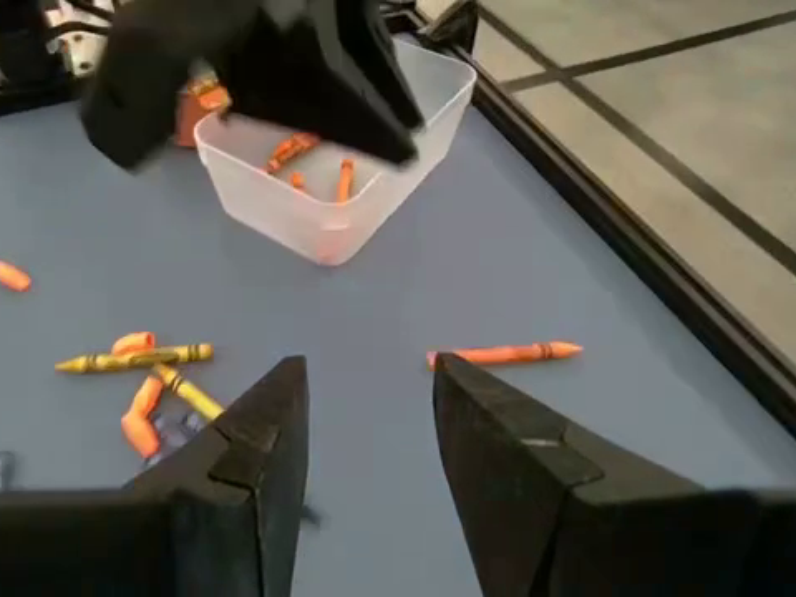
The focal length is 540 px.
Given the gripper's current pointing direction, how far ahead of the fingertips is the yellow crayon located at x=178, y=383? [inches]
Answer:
Around 6.9 inches forward.
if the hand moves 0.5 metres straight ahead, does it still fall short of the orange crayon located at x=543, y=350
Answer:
no
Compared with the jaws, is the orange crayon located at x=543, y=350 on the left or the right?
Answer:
It's right for the orange crayon located at x=543, y=350.
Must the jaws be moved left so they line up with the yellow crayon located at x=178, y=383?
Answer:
yes
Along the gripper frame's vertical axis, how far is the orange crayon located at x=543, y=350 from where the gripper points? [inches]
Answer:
Shift 3.4 inches down.
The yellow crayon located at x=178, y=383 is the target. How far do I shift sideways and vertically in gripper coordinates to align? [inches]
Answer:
It's 3.6 inches left and 3.9 inches down.
